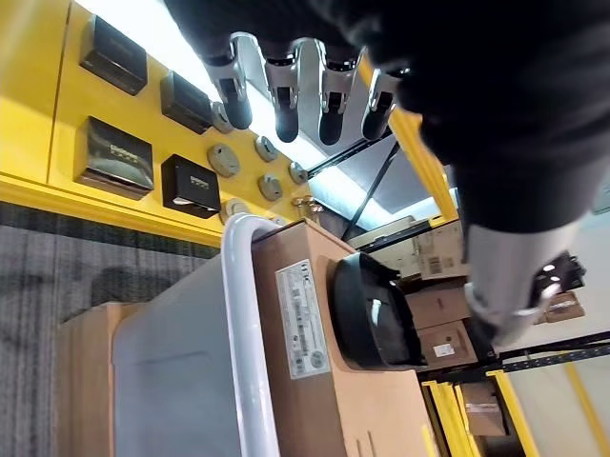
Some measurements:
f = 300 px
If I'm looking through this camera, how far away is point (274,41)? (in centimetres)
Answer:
8.1
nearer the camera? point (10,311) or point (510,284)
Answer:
point (510,284)
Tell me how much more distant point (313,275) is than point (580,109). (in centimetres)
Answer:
26.1
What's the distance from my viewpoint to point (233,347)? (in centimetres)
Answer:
27.0
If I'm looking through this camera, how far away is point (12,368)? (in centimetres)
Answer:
47.4
